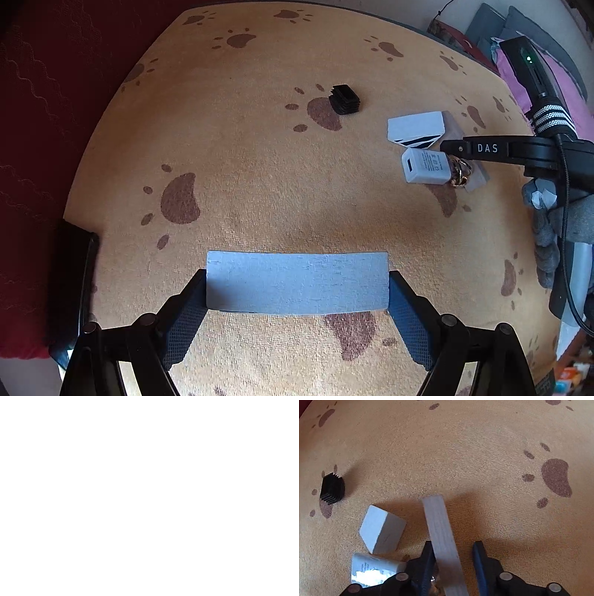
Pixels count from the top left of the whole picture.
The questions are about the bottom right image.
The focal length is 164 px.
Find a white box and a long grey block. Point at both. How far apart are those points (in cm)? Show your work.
White box: pixel (381, 530), depth ≈ 9.4 cm
Long grey block: pixel (446, 550), depth ≈ 10.0 cm
Difference across the image ≈ 4.3 cm
Depth difference = 10.0 − 9.4 = 0.6 cm
Distance = √(difference across the image² + depth difference²) = √(4.3² + 0.6²) = 4.3 cm
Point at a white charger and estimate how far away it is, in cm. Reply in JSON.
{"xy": [369, 571], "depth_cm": 10.6}
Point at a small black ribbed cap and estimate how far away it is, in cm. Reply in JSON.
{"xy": [332, 489], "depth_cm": 12.8}
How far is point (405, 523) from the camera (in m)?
0.134
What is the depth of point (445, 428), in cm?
15.9
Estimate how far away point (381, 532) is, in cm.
9.4
